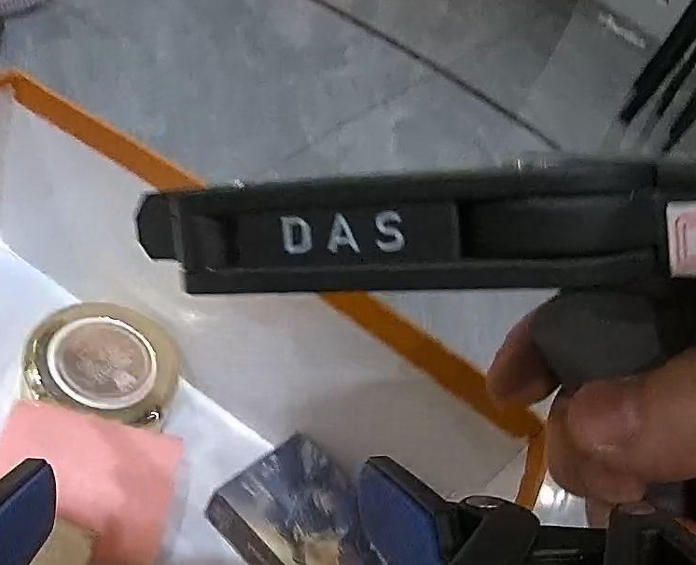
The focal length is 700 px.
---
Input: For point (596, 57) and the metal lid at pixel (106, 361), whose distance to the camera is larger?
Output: Point (596, 57) is further away.
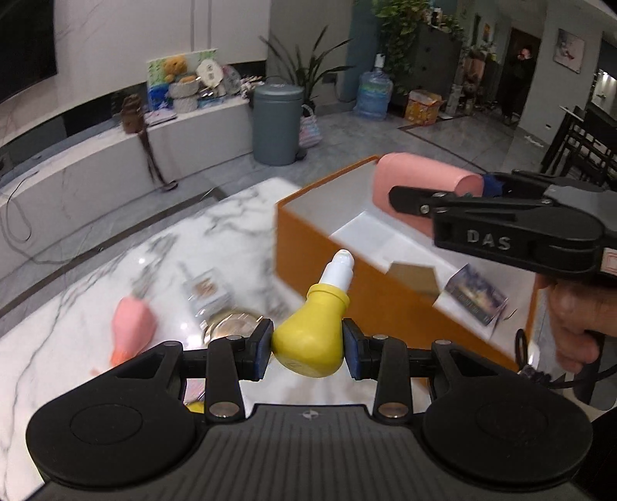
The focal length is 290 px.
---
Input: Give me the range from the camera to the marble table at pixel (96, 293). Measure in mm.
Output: 329 millimetres.
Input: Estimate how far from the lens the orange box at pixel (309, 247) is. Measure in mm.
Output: It's about 298 millimetres away.
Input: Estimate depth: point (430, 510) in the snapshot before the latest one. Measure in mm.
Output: That's 111 millimetres.
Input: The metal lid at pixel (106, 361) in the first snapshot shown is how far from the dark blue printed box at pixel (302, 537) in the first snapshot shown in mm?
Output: approx 121 millimetres
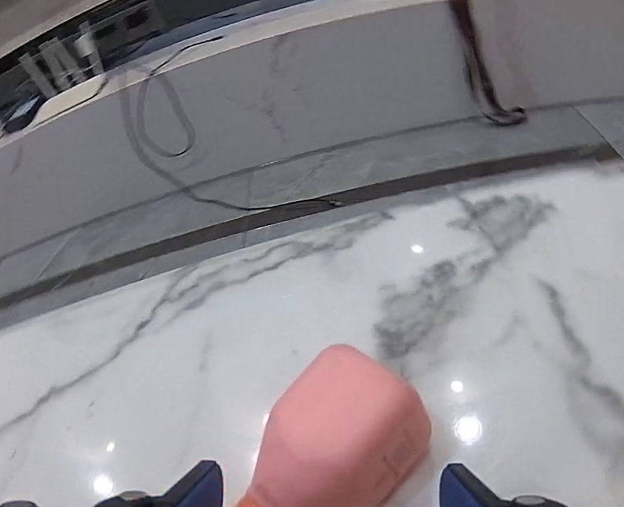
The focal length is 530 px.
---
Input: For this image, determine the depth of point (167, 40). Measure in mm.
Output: 1295 millimetres.
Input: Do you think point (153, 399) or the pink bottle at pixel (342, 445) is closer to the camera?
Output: It's the pink bottle at pixel (342, 445).
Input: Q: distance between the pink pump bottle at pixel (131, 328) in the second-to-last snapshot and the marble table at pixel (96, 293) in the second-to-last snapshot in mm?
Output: About 134 millimetres apart.
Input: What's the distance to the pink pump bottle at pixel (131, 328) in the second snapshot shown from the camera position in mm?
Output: 261 millimetres.
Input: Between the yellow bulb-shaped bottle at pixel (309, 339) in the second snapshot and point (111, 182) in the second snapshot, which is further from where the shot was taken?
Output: Point (111, 182) in the second snapshot is farther.
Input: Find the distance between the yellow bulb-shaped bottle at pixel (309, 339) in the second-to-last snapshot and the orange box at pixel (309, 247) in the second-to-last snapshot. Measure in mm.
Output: Approximately 183 millimetres.
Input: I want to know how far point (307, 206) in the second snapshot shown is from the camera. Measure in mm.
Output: 349 millimetres, roughly.
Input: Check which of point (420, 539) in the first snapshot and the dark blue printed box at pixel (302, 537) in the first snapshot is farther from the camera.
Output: The dark blue printed box at pixel (302, 537) in the first snapshot is further away.
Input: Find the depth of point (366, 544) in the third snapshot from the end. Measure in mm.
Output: About 299 millimetres.
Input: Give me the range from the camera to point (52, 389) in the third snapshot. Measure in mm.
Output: Around 279 millimetres.
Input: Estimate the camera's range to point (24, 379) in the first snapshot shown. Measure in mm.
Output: Approximately 282 millimetres.
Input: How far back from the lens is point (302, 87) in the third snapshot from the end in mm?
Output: Estimated at 1563 millimetres.
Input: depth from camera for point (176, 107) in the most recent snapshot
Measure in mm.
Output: I'd say 1156 millimetres.
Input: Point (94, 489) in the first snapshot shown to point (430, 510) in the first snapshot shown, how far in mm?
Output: Roughly 170 millimetres.
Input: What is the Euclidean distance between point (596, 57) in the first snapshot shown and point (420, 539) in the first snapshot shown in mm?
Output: roughly 3370 millimetres
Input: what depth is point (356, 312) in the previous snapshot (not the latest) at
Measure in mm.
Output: The camera is 292 millimetres from point (356, 312) in the previous snapshot (not the latest).
